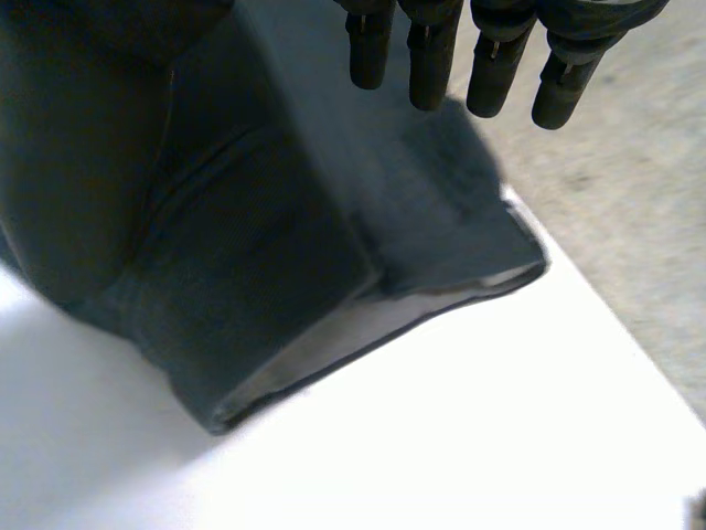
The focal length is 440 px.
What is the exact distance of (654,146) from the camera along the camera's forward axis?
505mm

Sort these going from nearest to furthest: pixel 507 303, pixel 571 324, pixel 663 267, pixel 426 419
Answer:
pixel 426 419, pixel 507 303, pixel 571 324, pixel 663 267

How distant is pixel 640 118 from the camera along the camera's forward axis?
19.98 inches

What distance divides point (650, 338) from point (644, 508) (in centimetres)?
31.7

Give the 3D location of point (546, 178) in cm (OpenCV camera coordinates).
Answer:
(26.3, -11.1, 57.7)

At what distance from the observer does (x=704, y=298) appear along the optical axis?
1.668ft

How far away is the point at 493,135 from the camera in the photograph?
603 mm

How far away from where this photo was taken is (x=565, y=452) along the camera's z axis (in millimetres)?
273

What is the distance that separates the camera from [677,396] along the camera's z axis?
53.6cm

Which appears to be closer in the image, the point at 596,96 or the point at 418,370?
the point at 418,370

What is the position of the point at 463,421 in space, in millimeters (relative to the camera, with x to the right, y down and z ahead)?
(60, 84, 227)

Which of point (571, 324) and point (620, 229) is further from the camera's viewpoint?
point (620, 229)

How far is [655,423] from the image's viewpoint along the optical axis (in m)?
0.415

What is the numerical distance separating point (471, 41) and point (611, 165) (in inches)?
9.77

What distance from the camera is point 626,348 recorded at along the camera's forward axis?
1.667 ft

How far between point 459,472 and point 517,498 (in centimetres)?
4.2

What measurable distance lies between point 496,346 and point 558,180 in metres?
0.368

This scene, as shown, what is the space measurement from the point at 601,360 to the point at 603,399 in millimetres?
66

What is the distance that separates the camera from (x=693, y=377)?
0.530 meters

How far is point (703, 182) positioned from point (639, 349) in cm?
21.1

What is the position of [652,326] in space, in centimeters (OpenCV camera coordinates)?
(38.3, 8.2, 54.4)

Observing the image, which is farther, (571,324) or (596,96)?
(596,96)

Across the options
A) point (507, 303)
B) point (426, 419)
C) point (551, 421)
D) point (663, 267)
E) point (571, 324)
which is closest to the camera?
point (426, 419)
